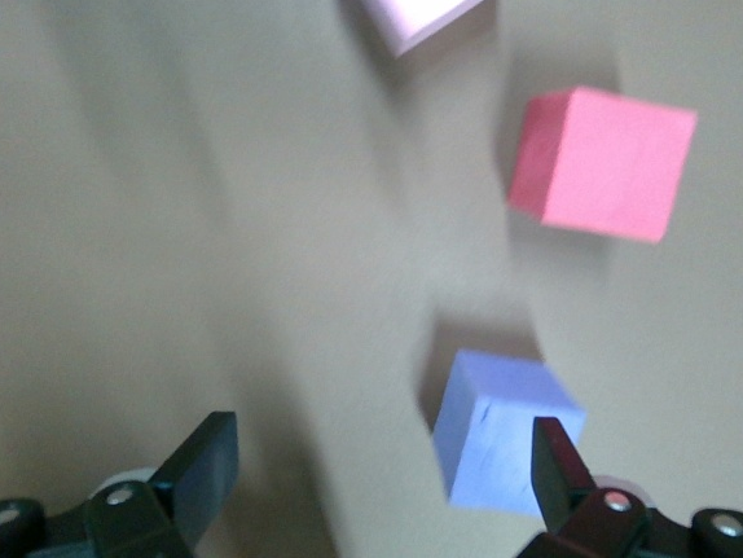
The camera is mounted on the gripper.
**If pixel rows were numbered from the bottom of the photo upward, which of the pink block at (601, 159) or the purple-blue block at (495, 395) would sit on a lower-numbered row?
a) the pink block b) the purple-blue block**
b

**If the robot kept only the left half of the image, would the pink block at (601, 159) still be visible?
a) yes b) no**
b

